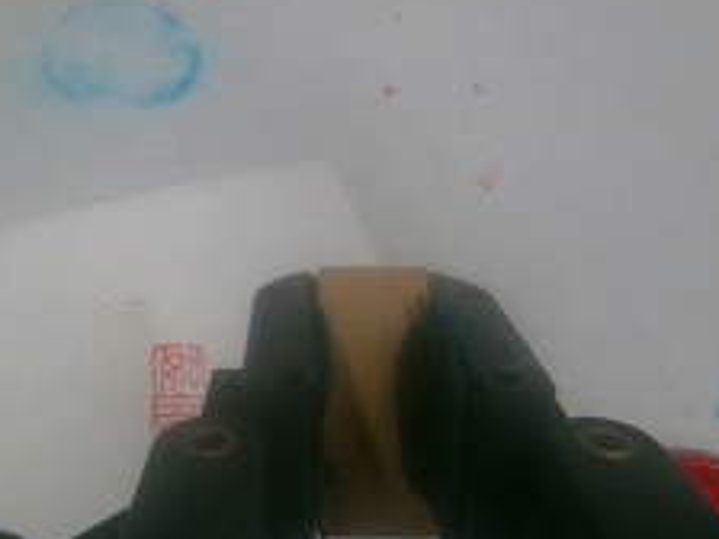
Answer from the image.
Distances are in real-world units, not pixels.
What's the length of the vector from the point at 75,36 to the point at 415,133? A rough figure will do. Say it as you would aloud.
Eleven centimetres
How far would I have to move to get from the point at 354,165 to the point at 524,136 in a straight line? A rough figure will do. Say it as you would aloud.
Six centimetres
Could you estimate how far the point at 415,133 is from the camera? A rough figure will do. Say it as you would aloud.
Twenty-two centimetres
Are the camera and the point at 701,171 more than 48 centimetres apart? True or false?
False
